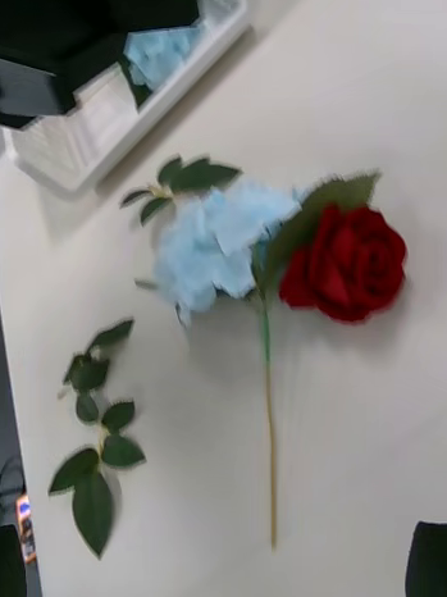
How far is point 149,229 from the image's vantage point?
0.603 meters

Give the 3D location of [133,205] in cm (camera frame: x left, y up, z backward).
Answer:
(11.5, 11.9, -64.0)

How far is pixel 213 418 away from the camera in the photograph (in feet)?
1.464

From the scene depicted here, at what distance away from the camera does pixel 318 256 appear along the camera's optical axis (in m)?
0.362

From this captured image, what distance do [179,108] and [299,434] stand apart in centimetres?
46.2

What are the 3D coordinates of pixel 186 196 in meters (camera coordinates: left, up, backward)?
(0.043, 0.118, -0.584)

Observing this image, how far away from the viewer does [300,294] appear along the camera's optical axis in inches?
14.92

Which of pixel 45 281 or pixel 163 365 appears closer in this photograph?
pixel 163 365

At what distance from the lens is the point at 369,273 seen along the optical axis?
0.360 meters

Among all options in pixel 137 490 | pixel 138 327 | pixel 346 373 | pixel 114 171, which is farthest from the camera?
pixel 114 171

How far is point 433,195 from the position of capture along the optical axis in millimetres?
403

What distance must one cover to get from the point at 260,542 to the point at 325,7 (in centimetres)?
55.4

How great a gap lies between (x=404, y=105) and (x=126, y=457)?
41.5 centimetres

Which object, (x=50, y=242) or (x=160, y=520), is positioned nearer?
(x=160, y=520)

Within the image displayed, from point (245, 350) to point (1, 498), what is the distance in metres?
1.693

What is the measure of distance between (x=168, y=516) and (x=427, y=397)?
0.781 feet

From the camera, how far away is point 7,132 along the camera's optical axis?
670mm

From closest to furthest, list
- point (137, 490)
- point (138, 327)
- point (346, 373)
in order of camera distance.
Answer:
point (346, 373), point (137, 490), point (138, 327)

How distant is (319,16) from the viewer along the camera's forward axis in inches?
22.32

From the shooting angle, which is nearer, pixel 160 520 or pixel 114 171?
pixel 160 520

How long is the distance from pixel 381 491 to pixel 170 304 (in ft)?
0.909

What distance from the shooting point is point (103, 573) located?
45.2 centimetres

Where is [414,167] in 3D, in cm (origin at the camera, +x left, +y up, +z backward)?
(-15.9, 11.0, -42.3)
